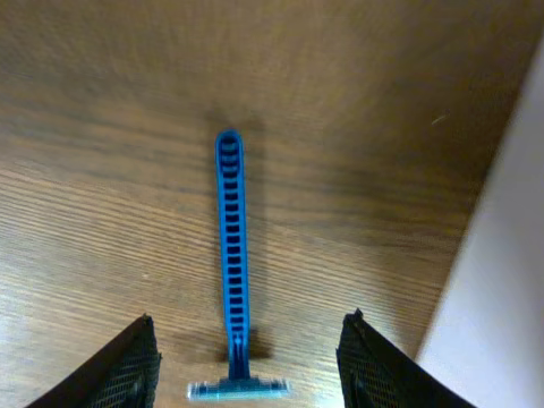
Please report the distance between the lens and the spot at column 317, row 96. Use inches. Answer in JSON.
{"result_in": 6.1}
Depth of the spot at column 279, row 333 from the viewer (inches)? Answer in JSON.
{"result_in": 6.6}
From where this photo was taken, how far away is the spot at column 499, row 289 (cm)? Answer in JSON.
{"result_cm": 17.4}
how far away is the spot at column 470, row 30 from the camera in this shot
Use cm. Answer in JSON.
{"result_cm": 15.7}
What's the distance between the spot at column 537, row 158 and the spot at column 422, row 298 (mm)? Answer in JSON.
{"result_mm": 80}
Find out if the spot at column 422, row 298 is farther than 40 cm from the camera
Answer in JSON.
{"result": false}
